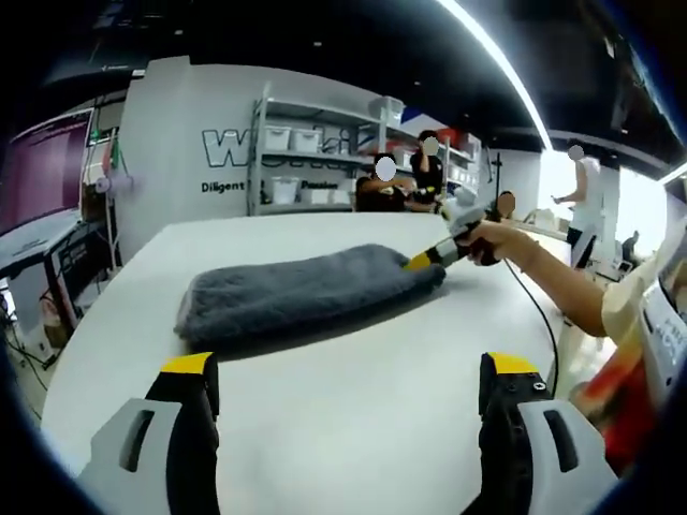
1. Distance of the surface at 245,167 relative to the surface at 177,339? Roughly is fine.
around 267 centimeters
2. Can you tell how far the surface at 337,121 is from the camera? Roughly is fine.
around 265 centimeters
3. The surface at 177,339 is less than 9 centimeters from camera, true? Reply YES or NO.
NO
